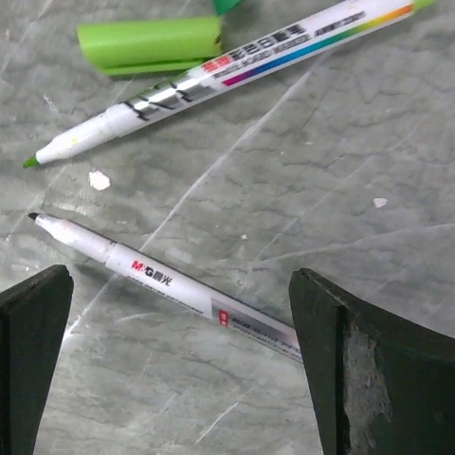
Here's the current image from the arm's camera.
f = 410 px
Which direction, right or left, would you tug the bright green cap seen at (149, 45) to get it nearer the middle of the image?
=> Right.
Which way should I slide the crop box to centre the bright green cap seen at (149, 45), right or left?
=> Left.
